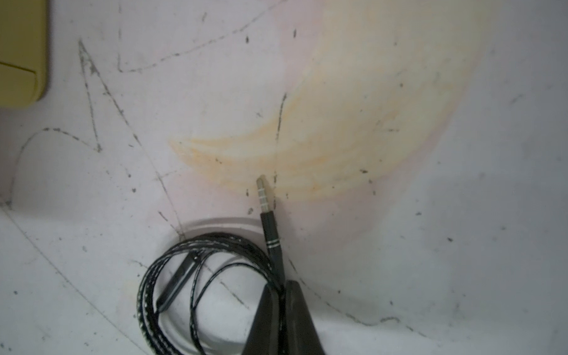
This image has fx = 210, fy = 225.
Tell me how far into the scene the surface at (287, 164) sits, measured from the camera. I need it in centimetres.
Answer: 9.3 cm
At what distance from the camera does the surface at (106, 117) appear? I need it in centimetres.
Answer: 10.2 cm
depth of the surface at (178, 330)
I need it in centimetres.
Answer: 11.3 cm
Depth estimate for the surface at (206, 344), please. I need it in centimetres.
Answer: 11.1 cm
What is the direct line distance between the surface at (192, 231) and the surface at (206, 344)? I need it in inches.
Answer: 2.3 in
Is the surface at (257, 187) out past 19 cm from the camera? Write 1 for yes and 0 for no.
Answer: 0
